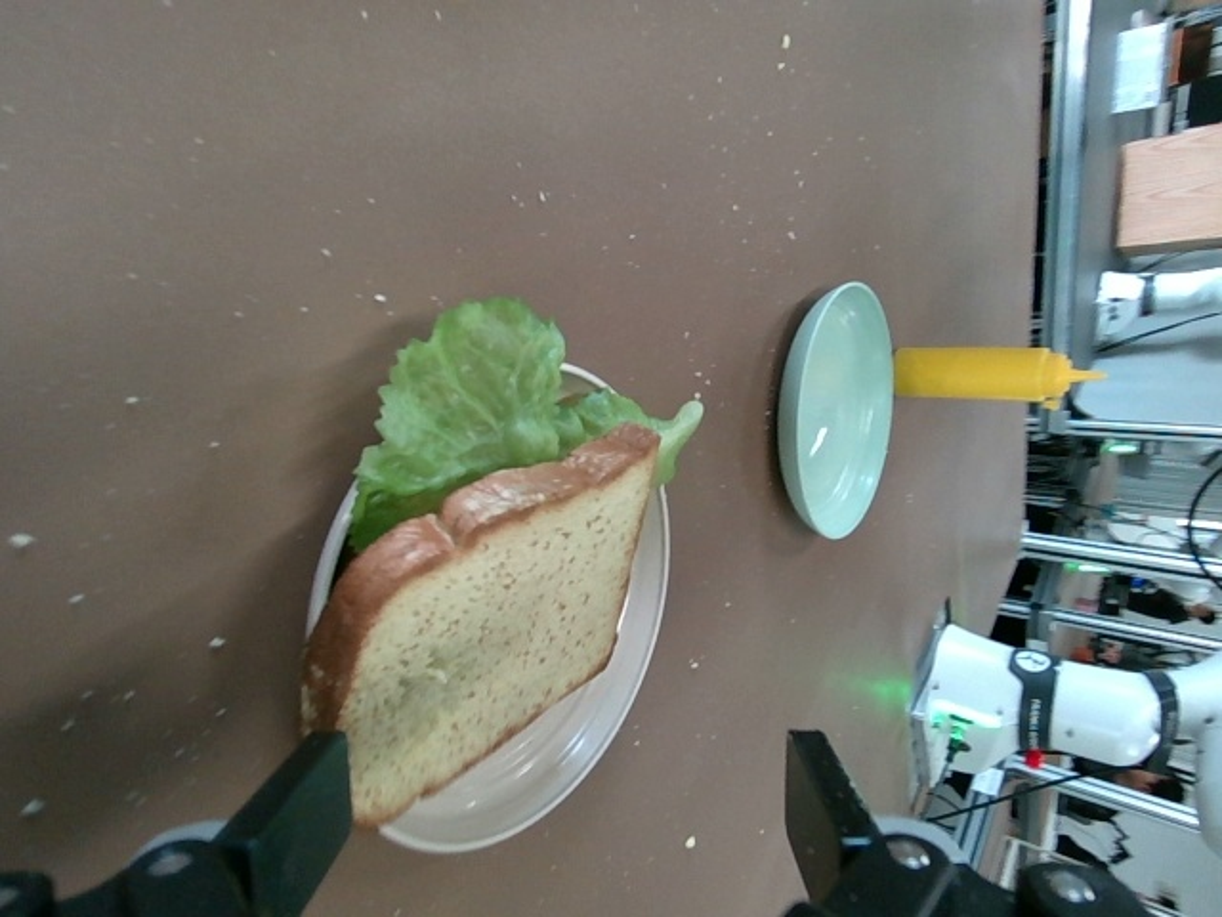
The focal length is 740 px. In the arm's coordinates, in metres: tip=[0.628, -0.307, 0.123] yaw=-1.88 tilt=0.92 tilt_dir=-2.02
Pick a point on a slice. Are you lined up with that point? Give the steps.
Slice: at (478, 612)
Spot straight below the gripper: (387, 666)
Offset right in the image ≈ 0.034 m
Offset up in the image ≈ 0.006 m
Image right, in the arm's axes = (cos(yaw), sin(yaw)) = (cos(-1.88), sin(-1.88)) = (-0.304, -0.953)
Image up, in the arm's axes = (-sin(yaw), cos(yaw)) = (0.953, -0.304)
Move = offset right · image right + offset up · image up = 0.034 · (-0.304, -0.953) + 0.006 · (0.953, -0.304) = (-0.005, -0.034) m
Goal = tip + move = (0.628, -0.307) + (-0.005, -0.034) = (0.623, -0.341) m
Length of the move = √((-0.005)² + (-0.034)²) = 0.034 m
Lined up (within 0.02 m)? 0.034 ≥ 0.02, so no
